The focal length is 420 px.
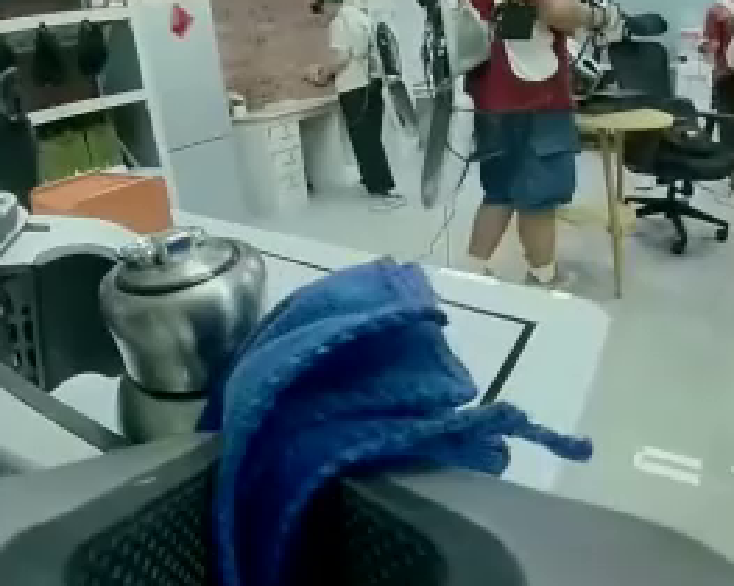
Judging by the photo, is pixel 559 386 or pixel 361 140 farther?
pixel 361 140

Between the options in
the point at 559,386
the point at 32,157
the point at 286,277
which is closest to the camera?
the point at 559,386

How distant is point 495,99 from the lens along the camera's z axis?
4.082ft

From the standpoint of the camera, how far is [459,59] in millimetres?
1206

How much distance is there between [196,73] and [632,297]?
245.2 cm

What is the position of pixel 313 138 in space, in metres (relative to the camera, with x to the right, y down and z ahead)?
(-0.415, -1.283, 3.327)

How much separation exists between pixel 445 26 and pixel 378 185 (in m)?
1.968

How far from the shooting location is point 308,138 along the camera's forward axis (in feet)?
10.873

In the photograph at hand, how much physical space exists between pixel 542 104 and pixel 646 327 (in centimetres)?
98.5

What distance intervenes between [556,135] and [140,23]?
1.926m

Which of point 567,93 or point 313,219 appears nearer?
point 567,93

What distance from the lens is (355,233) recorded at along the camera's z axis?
105.15 inches

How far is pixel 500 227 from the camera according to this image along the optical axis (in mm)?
1535

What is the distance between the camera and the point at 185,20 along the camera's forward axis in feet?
6.111

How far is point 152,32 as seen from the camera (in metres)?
1.717

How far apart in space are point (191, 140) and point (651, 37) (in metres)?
2.631

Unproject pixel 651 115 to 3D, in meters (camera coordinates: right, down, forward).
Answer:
(1.235, -0.692, 1.587)

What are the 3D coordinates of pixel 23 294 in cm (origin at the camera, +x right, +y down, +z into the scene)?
(-14.0, 0.5, 13.9)

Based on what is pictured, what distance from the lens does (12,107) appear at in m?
0.782

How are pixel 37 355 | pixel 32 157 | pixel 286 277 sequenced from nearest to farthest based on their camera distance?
pixel 37 355
pixel 286 277
pixel 32 157

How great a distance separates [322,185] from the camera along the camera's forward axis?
3.545 m

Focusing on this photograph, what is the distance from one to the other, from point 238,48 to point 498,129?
8.447 ft

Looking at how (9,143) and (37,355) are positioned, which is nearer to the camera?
(37,355)
